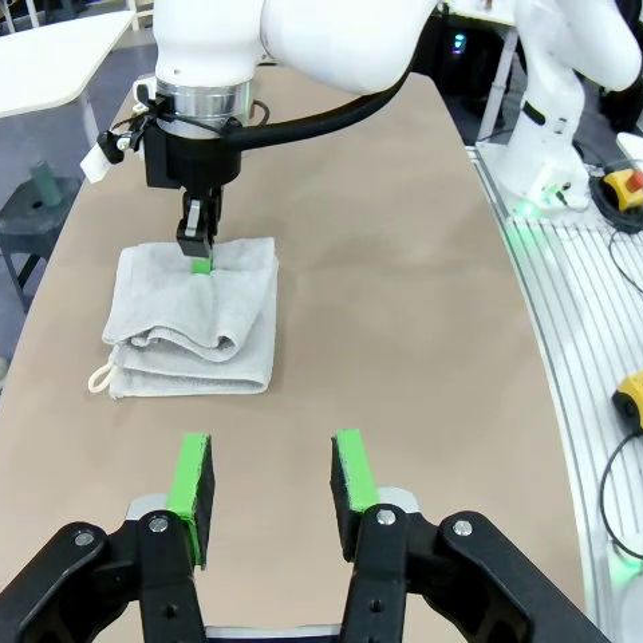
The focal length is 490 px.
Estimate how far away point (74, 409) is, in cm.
46.6
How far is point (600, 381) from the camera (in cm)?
62.7
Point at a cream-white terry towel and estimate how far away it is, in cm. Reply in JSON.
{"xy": [188, 334], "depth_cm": 47.5}
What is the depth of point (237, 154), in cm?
42.1
